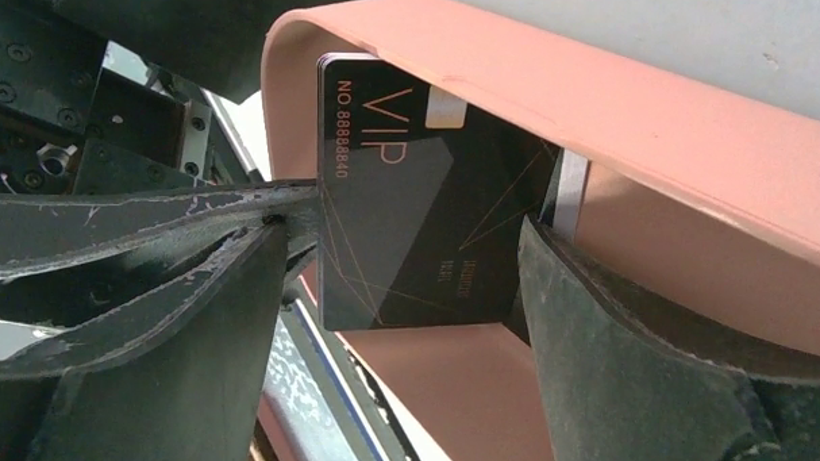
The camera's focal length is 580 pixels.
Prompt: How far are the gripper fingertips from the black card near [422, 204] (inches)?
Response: 0.5 inches

